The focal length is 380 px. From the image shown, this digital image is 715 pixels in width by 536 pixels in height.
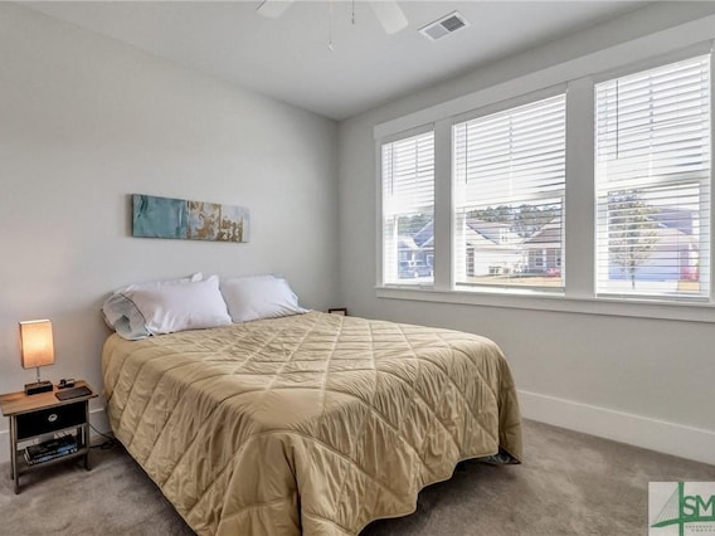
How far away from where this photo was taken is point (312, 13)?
2.45 metres

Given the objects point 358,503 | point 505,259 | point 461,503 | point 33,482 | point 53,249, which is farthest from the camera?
point 505,259

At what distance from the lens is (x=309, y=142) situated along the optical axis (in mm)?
4052

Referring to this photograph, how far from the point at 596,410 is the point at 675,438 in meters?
0.43

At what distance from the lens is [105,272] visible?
9.02 ft

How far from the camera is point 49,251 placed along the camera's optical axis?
2.53m

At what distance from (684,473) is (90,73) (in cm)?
442

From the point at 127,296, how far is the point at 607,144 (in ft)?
11.1

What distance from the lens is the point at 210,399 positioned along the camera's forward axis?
4.83ft

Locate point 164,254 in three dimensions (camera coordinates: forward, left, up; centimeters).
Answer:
(304, 149, 10)

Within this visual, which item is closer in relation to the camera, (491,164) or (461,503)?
(461,503)

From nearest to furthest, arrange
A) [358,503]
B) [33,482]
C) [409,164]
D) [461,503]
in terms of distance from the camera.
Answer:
[358,503] → [461,503] → [33,482] → [409,164]

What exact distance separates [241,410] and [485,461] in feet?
5.03

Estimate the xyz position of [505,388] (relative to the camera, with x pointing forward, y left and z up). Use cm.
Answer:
(211, -84, -68)

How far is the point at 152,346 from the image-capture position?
2215mm

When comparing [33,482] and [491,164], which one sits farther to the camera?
[491,164]

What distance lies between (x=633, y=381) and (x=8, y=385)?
3.89 m

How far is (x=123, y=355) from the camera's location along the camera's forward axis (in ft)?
7.50

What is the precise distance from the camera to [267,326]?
9.01 ft

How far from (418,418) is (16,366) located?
2468mm

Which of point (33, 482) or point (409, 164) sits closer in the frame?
point (33, 482)

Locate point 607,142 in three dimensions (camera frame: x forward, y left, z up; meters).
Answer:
(2.48, -1.68, 0.84)

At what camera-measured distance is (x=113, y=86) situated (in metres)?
2.79
